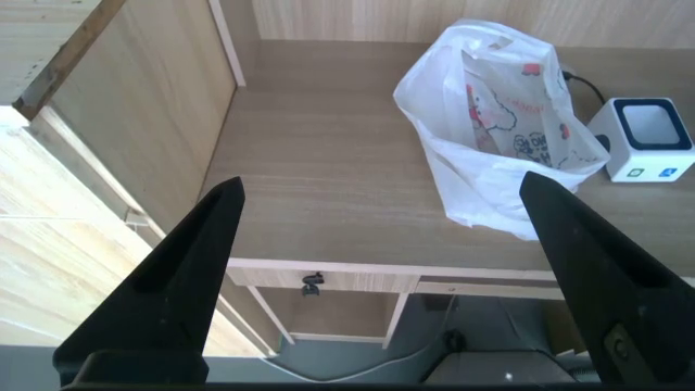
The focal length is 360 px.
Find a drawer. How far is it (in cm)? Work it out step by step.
Position in the image: (247, 276)
Endpoints: (230, 276), (416, 284)
Apparent size = √((416 − 230)² + (284 − 276)²) = 186 px
Real size ≈ 27.1 cm
Depth = focal length × real size ÷ apparent size = 360 × 27.1 ÷ 186 = 52.5 cm
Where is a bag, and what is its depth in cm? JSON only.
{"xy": [481, 96], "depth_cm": 58.2}
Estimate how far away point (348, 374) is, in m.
1.013
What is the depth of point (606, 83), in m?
0.622
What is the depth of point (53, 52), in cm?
25.8
